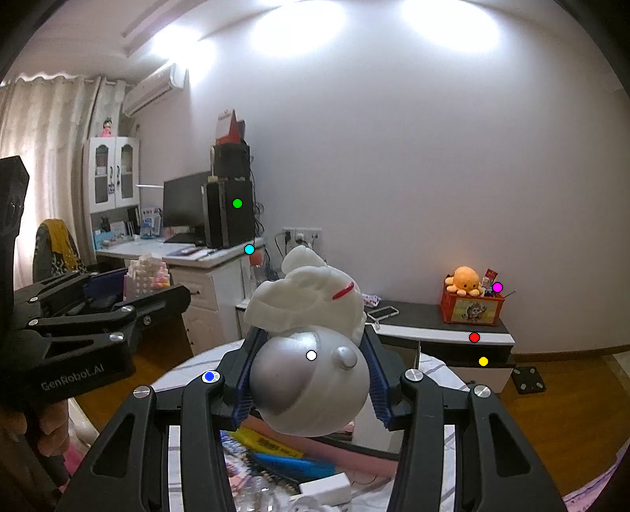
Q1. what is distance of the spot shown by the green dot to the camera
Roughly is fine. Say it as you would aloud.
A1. one hundred twenty-five centimetres

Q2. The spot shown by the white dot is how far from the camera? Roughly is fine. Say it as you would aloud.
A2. seven centimetres

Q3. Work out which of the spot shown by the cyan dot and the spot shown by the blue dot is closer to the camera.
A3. the spot shown by the blue dot

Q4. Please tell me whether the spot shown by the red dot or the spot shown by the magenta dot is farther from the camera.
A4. the spot shown by the magenta dot

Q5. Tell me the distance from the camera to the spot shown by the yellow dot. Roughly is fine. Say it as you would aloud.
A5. eighty-eight centimetres

